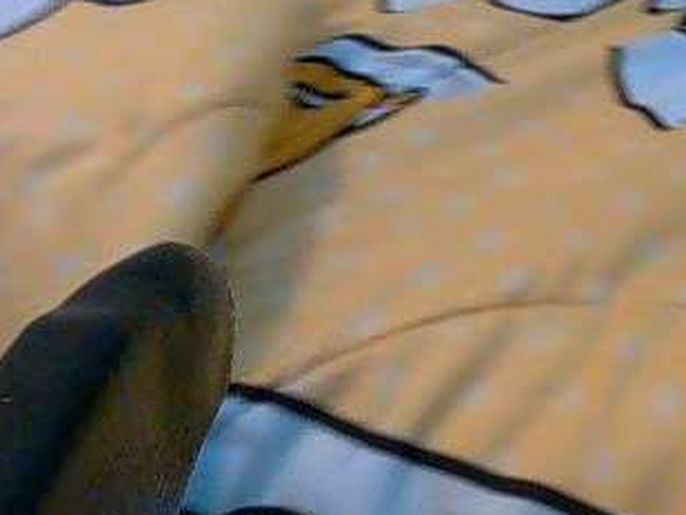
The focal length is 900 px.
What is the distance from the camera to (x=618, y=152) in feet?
1.199

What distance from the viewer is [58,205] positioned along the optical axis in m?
0.313

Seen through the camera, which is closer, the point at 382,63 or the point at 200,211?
the point at 200,211

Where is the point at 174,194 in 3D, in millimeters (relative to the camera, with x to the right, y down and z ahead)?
(-54, -21, 299)

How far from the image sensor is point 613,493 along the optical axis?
24.7 centimetres

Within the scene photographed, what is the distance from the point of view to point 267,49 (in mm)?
364

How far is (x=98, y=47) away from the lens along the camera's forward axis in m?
0.380

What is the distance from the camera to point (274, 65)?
1.181 ft

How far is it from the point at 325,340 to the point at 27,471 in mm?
236

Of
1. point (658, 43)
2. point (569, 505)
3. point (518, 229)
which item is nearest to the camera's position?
point (569, 505)

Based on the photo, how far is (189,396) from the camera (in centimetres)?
9.4

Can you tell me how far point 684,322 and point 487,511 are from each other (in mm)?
90

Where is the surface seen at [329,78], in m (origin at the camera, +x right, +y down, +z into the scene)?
(-0.006, -0.089, 0.452)

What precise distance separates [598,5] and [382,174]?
0.214 meters

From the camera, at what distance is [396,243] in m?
0.335

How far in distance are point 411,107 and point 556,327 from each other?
0.163 m

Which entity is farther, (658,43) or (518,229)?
(658,43)

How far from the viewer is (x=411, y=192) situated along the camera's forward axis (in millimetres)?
361

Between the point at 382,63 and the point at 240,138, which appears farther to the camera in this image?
the point at 382,63

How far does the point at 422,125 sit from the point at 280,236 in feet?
0.321

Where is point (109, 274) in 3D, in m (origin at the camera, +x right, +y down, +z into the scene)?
(-0.023, 0.002, 0.095)

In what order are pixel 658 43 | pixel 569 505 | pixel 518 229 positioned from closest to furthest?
pixel 569 505
pixel 518 229
pixel 658 43

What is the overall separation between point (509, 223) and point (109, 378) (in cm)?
27.4
